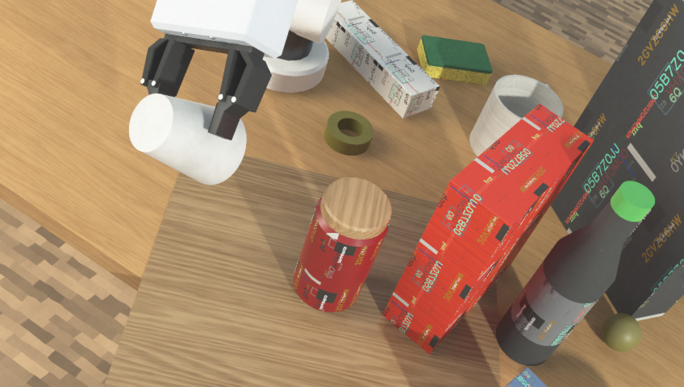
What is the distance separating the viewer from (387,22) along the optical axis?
1.12 m

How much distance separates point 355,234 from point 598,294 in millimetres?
225

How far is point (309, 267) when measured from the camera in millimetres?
726

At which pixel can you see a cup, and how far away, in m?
(185,138), 0.648 m

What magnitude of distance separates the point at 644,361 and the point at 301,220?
1.290ft

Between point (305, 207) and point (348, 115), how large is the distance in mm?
150

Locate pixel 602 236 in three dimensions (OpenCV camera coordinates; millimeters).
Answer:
(221, 37, 655)

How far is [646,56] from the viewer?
2.566ft

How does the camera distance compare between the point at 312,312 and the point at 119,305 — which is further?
the point at 119,305

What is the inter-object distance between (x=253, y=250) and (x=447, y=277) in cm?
21.2

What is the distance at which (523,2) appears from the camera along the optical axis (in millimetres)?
2856

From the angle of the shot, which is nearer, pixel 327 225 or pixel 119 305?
pixel 327 225

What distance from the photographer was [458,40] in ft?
3.56

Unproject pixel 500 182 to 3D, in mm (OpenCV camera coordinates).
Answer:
(132, -9, 643)

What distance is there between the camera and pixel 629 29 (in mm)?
2912

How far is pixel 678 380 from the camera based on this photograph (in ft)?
2.67

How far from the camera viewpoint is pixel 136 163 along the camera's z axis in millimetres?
833

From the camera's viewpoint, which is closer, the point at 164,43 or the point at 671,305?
the point at 164,43
